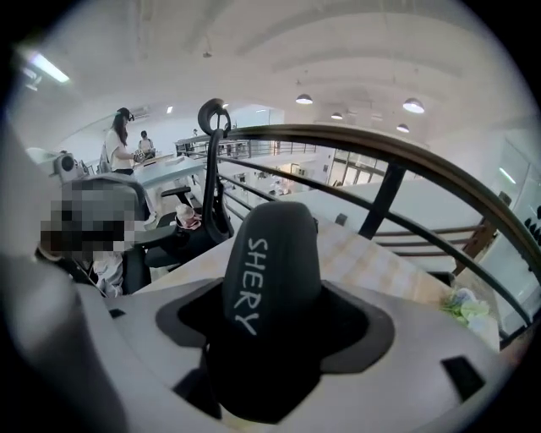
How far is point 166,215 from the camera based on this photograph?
86.5 centimetres

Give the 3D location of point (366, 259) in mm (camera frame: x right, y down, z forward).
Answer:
(234, 103, 270)

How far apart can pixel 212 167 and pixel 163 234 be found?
355mm

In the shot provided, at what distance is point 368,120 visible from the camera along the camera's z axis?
404.0 cm

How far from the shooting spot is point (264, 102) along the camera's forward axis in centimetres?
387.7

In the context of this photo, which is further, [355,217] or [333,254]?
[355,217]

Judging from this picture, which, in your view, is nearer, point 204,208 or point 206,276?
point 206,276

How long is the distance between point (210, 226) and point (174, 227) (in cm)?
18.2

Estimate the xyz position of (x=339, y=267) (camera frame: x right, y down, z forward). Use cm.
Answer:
(15.0, 11.2, 25.9)

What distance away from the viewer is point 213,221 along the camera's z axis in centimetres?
64.5

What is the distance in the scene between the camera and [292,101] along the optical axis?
4.375 metres

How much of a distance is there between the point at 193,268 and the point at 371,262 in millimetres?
424

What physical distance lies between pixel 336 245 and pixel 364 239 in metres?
0.102

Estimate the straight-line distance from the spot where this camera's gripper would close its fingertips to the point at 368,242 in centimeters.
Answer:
35.0

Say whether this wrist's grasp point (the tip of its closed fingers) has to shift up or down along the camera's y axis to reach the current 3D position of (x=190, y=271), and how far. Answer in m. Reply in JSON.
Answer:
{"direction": "down", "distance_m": 0.065}

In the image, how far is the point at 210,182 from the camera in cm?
50.2

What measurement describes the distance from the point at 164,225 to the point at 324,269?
1063 mm

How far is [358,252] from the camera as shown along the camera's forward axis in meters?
0.288

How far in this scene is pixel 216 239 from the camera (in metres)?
0.692

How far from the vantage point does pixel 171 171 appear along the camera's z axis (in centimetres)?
90.4

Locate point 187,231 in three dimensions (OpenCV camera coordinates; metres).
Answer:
(-0.572, 0.088, 0.757)

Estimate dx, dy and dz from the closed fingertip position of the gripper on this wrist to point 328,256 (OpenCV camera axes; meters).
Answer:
(0.139, 0.039, 0.177)

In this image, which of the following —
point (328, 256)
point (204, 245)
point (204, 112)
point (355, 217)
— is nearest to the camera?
point (328, 256)

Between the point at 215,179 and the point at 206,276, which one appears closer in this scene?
the point at 206,276

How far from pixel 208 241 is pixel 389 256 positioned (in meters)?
0.876

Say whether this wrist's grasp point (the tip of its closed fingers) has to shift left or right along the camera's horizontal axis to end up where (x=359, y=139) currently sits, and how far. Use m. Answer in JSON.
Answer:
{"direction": "right", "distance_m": 0.275}

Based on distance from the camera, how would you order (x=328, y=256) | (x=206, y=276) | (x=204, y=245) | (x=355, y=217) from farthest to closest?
(x=355, y=217)
(x=204, y=245)
(x=328, y=256)
(x=206, y=276)
